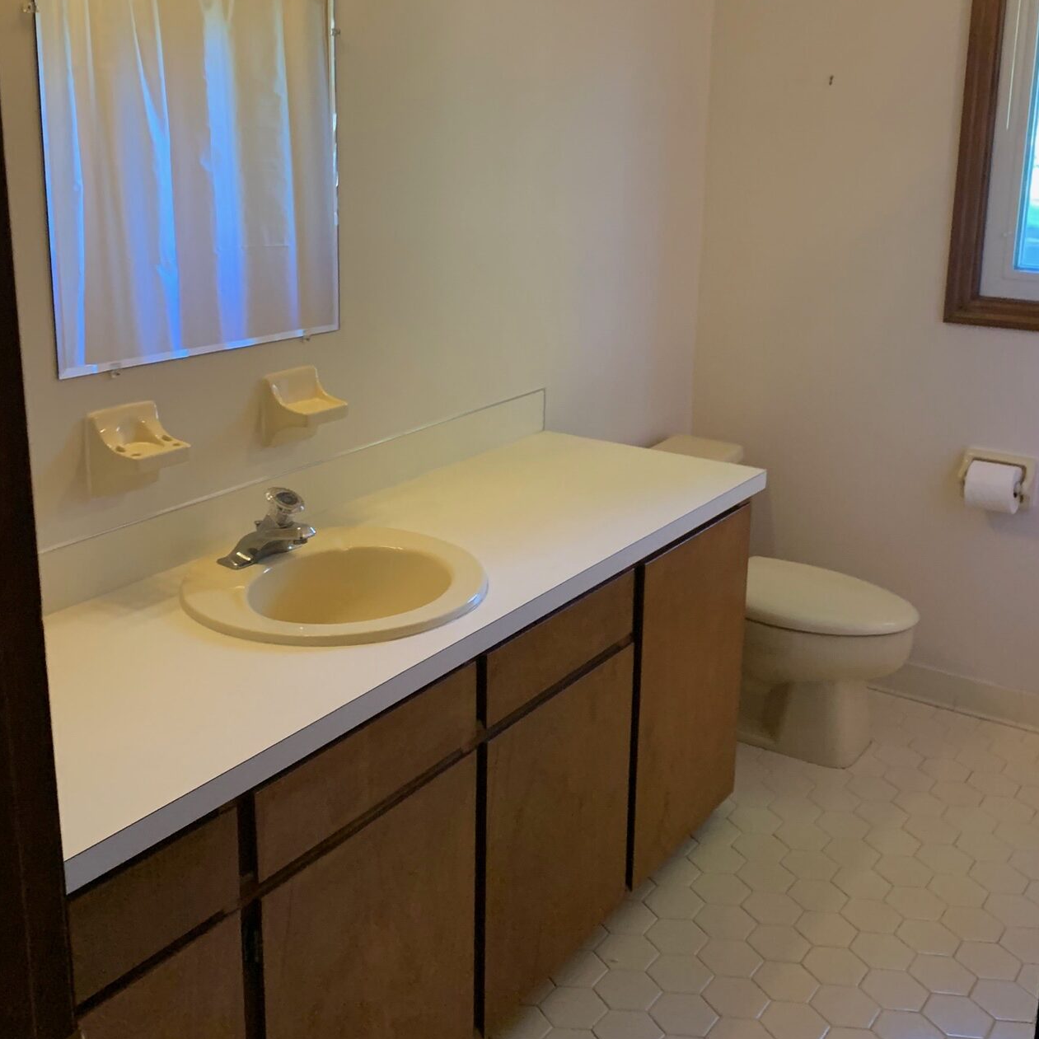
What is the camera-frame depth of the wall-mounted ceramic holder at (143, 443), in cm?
188.7
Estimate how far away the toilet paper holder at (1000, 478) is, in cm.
311.3
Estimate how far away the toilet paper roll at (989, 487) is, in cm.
308.8
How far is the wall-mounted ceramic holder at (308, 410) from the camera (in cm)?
219.1
